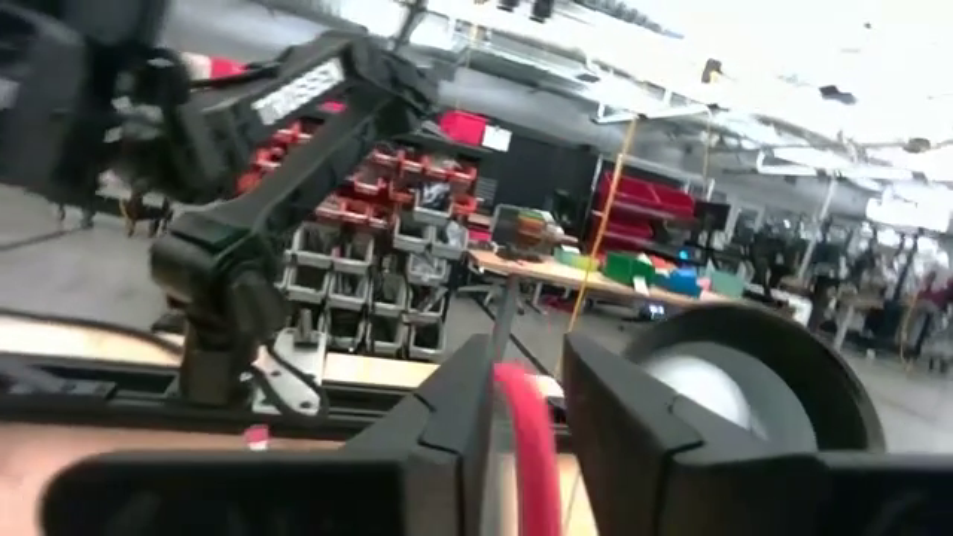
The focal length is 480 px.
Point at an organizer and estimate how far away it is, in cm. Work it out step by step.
Pixel: (349, 288)
Endpoints: (328, 289), (369, 294)
Span in the image = √((369 - 328)² + (294 - 289)²) = 41 px
Physical span ≈ 16.3 cm
Depth = focal length · physical span / span in the image = 480 · 16.3 / 41 = 190.8 cm
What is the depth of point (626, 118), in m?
4.602
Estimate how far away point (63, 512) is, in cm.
3.6
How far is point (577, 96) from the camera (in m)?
4.551
